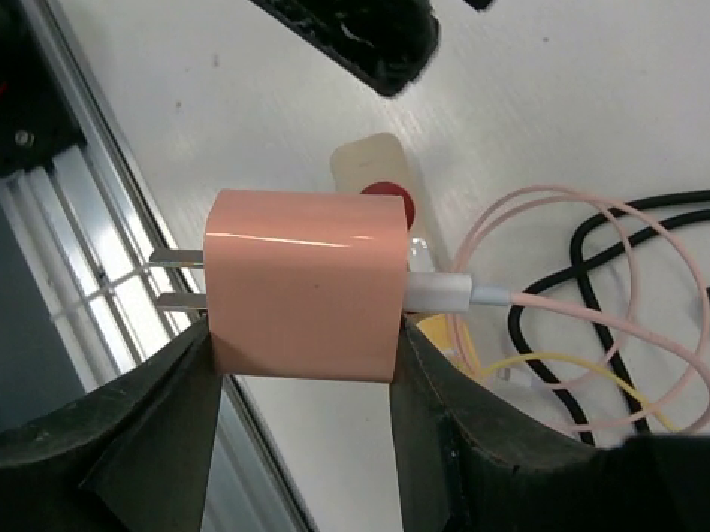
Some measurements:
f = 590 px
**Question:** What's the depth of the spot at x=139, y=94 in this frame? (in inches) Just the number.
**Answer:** 16.2

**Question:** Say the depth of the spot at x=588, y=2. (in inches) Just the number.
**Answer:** 15.3

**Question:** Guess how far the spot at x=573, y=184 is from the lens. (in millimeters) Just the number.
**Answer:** 377

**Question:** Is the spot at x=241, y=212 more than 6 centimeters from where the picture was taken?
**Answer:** yes

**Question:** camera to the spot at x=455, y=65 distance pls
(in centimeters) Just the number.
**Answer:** 39.2

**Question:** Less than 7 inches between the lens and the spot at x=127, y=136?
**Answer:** no

